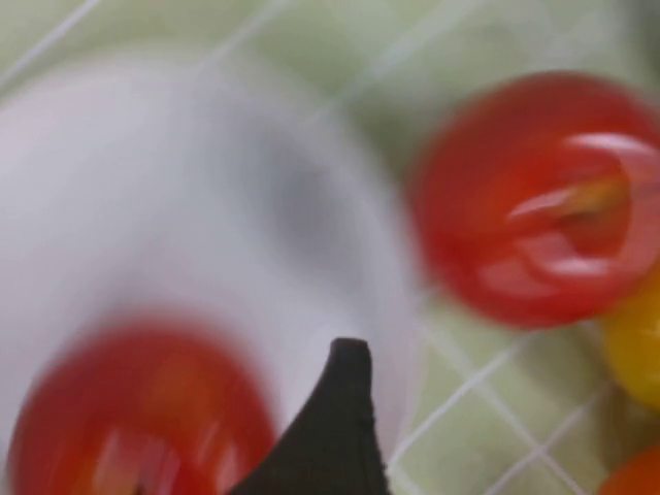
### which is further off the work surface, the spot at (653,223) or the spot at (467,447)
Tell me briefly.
It's the spot at (653,223).

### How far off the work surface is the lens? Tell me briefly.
The camera is at 238 mm.

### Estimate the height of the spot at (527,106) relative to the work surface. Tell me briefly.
It's 62 mm up.

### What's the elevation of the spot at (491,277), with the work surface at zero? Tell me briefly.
It's 63 mm up.

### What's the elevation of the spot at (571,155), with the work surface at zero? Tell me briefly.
Its height is 69 mm.

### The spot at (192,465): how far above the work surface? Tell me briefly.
It's 63 mm up.

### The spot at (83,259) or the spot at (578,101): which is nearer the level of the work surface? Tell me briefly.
It's the spot at (83,259).

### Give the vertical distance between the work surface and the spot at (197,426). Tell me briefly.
It's 55 mm up.

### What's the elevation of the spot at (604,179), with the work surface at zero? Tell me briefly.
Its height is 68 mm.

